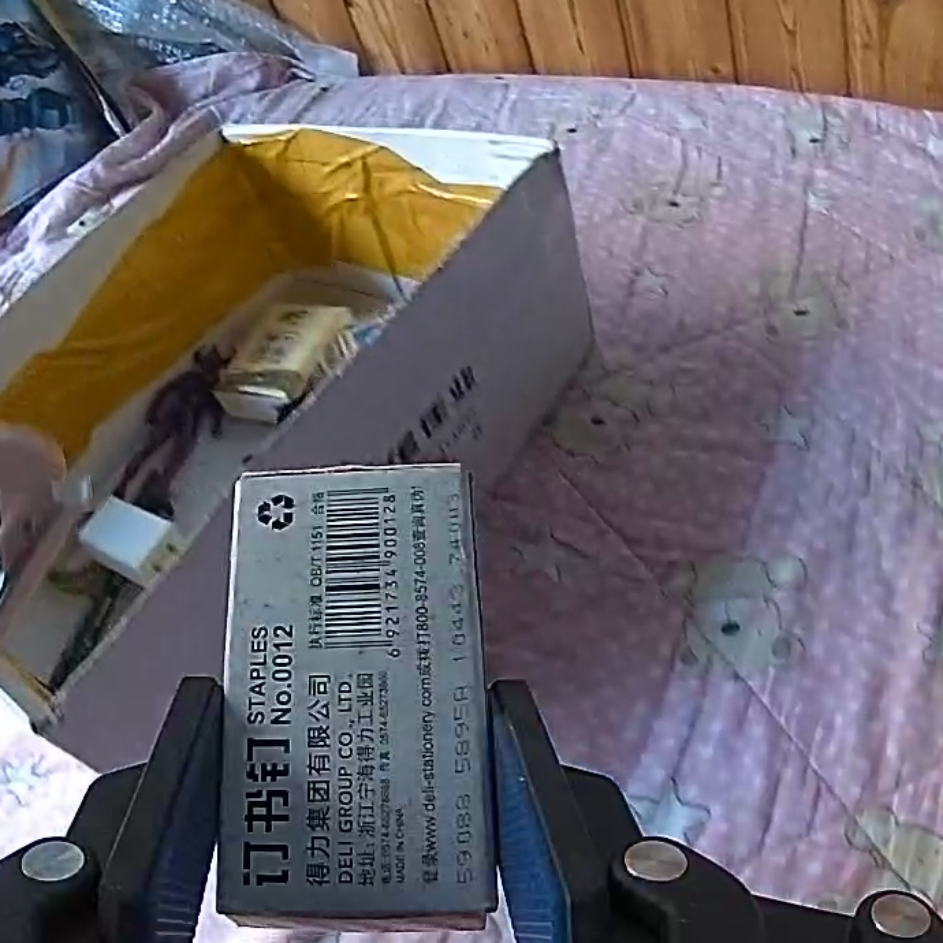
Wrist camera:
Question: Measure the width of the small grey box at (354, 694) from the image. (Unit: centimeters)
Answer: A grasp on the small grey box at (354, 694) requires a jaw opening of about 3.4cm.

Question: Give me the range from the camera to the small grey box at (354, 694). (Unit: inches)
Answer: The range from the camera to the small grey box at (354, 694) is 4.2in.

